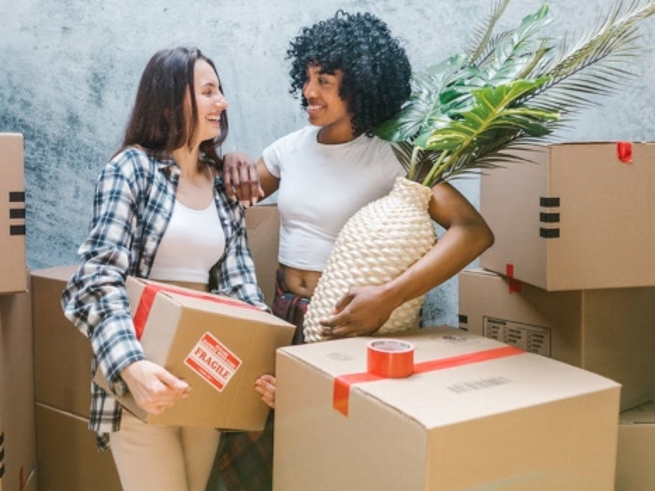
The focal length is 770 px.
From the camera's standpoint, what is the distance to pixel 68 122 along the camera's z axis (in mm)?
2530

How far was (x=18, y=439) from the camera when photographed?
6.89ft

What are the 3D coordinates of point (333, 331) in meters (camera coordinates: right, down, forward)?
(0.01, 0.19, 1.66)

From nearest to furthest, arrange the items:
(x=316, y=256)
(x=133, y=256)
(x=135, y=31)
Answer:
(x=133, y=256) < (x=316, y=256) < (x=135, y=31)

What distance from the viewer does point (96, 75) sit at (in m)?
2.52

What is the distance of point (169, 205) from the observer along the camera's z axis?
5.72ft

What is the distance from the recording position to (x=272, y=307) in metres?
2.09

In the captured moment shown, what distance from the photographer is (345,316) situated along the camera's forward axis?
1.63 metres

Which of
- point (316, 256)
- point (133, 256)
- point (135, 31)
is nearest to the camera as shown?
point (133, 256)

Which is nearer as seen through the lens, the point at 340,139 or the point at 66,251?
the point at 340,139

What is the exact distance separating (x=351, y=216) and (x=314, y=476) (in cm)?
79

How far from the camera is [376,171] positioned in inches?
79.5

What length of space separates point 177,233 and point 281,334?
373mm

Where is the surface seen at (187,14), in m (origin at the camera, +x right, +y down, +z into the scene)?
(-0.46, -0.76, 2.51)

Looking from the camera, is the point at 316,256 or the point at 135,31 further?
the point at 135,31

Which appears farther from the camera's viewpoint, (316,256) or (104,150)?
(104,150)

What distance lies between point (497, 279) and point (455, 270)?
450 millimetres

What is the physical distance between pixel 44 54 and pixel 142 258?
3.80 ft

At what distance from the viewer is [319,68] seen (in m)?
2.01

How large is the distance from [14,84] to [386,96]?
4.28ft

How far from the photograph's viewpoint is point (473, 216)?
180cm

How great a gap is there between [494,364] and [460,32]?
56.0 inches

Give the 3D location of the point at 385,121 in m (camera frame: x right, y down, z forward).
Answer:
(0.15, -0.33, 2.05)
